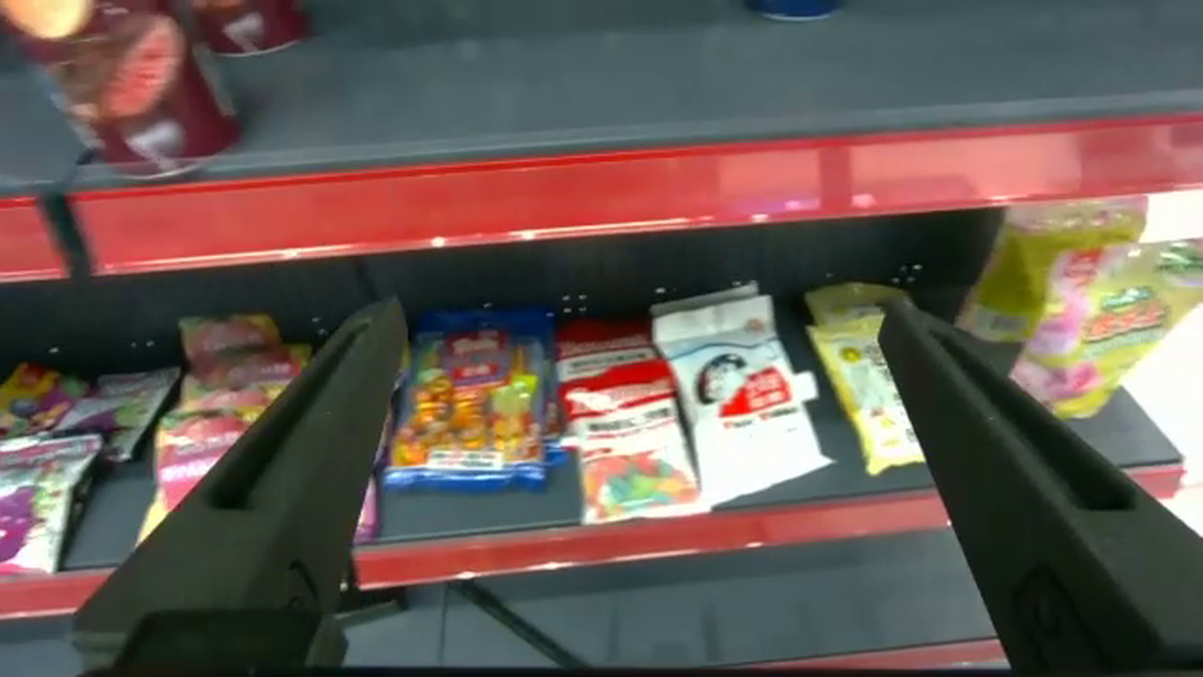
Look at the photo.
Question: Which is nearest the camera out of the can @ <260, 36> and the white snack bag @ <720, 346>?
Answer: can

